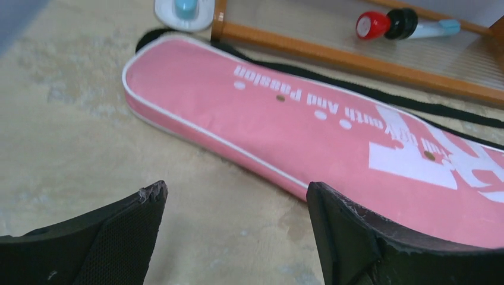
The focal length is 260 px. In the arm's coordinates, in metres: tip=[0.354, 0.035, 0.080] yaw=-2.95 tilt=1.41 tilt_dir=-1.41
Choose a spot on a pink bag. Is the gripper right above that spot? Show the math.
Pink bag: pixel (301, 130)
Going straight down, the gripper lands at: (228, 221)
Gap right in the picture ≈ 0.053 m
Gap up in the picture ≈ 0.068 m
Picture right, in the arm's axes = (cos(yaw), sin(yaw)) = (cos(-2.95), sin(-2.95)) = (-0.982, -0.190)
Picture up, in the arm's axes = (-sin(yaw), cos(yaw)) = (0.190, -0.982)
Move = gap right × picture right + gap up × picture up = 0.053 × (-0.982, -0.190) + 0.068 × (0.190, -0.982) = (-0.039, -0.077) m
Goal = tip + move = (0.354, 0.035) + (-0.039, -0.077) = (0.315, -0.042) m
Distance to move = √((-0.039)² + (-0.077)²) = 0.086 m
Lined up (within 0.02 m)? 0.086 ≥ 0.02, so no
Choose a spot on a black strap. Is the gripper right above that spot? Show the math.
Black strap: pixel (434, 109)
Going straight down, the gripper lands at: (228, 221)
Gap right in the picture ≈ 0.266 m
Gap up in the picture ≈ 0.164 m
Picture right, in the arm's axes = (cos(yaw), sin(yaw)) = (cos(-2.95), sin(-2.95)) = (-0.982, -0.190)
Picture up, in the arm's axes = (-sin(yaw), cos(yaw)) = (0.190, -0.982)
Move = gap right × picture right + gap up × picture up = 0.266 × (-0.982, -0.190) + 0.164 × (0.190, -0.982) = (-0.230, -0.212) m
Goal = tip + move = (0.354, 0.035) + (-0.230, -0.212) = (0.124, -0.177) m
Distance to move = √((-0.230)² + (-0.212)²) = 0.313 m
Lined up (within 0.02 m)? 0.313 ≥ 0.02, so no
